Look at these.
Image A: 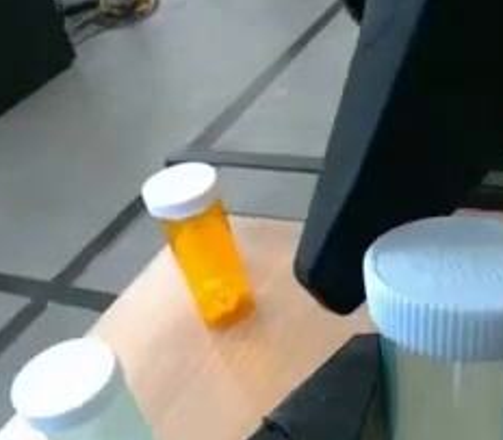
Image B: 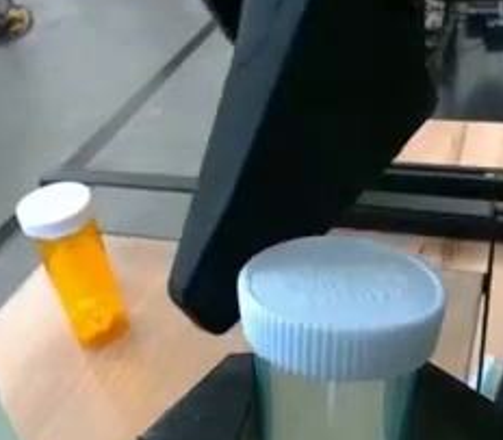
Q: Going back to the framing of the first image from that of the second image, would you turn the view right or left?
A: left
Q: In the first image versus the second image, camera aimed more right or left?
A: left
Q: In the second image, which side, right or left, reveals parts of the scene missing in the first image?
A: right
